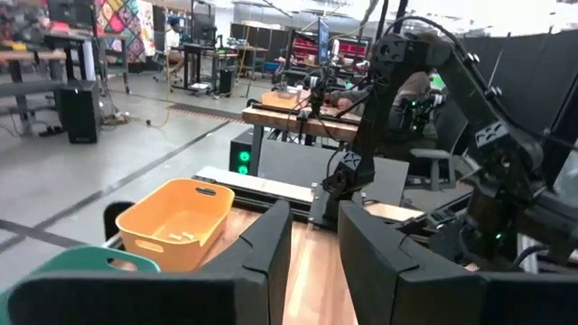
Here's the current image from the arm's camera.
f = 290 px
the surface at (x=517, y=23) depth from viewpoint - 152.3 inches
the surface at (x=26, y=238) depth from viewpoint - 64.8 inches
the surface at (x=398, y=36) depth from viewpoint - 19.3 inches
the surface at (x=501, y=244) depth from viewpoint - 17.6 inches
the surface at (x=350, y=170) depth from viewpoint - 23.9 inches
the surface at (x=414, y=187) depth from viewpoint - 79.9 inches
